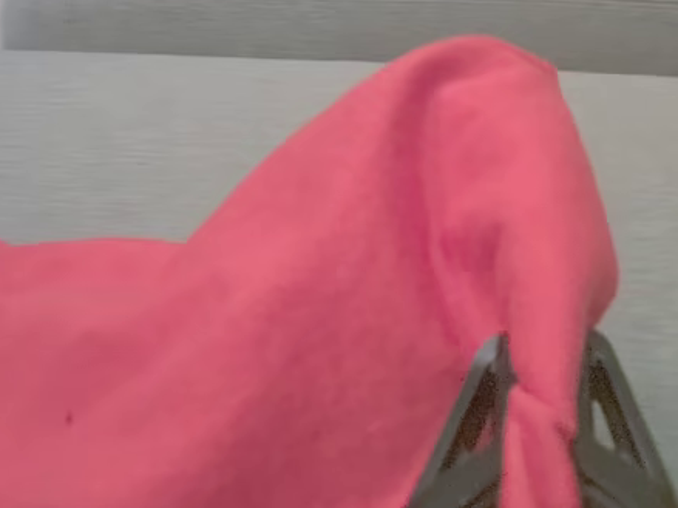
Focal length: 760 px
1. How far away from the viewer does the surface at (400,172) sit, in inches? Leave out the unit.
4.8
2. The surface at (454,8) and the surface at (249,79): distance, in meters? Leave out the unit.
0.164
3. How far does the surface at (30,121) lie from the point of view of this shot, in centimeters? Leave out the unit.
29.4
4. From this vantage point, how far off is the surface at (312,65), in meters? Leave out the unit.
0.307
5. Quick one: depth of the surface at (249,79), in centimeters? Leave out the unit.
30.3
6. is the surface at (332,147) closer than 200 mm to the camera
yes
